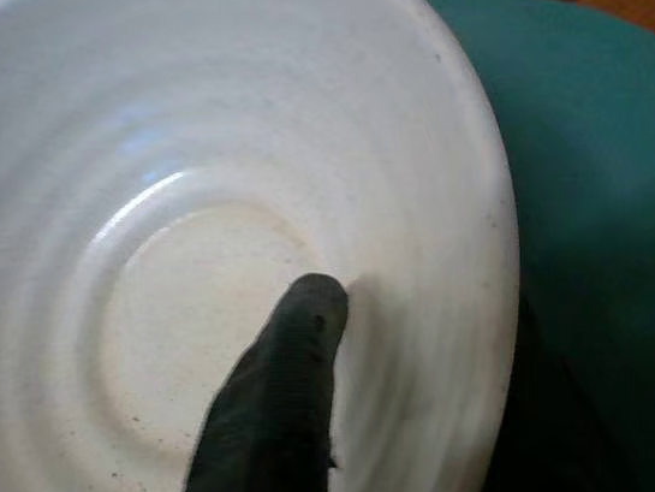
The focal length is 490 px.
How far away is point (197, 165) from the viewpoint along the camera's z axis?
0.146m

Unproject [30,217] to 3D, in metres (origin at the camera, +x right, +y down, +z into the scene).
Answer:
(-0.090, -0.009, 0.149)

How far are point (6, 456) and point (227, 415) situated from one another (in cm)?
9.7

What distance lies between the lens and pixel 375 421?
0.310 feet

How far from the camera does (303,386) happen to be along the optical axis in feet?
0.218

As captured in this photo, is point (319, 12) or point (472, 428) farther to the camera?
point (319, 12)

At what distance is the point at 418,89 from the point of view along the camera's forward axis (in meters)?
0.083

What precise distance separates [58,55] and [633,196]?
5.90 inches

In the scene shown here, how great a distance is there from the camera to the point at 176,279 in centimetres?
14.2

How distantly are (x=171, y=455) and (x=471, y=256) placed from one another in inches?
3.87

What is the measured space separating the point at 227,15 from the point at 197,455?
0.103 metres

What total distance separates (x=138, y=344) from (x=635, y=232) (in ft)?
0.421

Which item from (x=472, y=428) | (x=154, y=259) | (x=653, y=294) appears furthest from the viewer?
(x=154, y=259)

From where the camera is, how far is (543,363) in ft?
0.198

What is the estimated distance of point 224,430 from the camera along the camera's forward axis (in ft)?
0.216

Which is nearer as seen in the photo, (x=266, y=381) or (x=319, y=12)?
(x=266, y=381)

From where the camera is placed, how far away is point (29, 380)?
0.138 meters

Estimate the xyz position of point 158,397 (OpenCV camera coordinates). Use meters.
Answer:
(-0.045, 0.040, 0.130)

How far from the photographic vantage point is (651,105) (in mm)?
108

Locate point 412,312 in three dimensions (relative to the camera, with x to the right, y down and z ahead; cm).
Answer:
(1.6, 1.3, 9.1)

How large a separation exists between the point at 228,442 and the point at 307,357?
0.050ft

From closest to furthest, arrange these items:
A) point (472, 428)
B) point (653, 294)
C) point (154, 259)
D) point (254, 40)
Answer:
1. point (472, 428)
2. point (653, 294)
3. point (254, 40)
4. point (154, 259)
